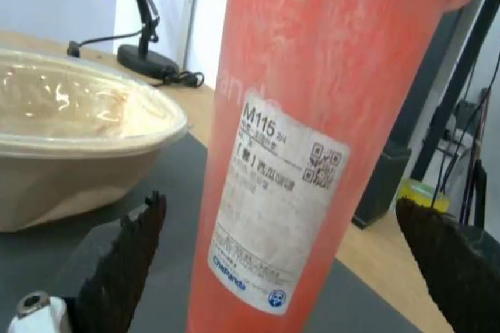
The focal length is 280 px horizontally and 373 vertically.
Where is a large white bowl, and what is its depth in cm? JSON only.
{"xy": [54, 173], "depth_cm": 17.4}
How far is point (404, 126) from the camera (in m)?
0.633
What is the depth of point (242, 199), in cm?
10.8
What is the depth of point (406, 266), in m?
0.396
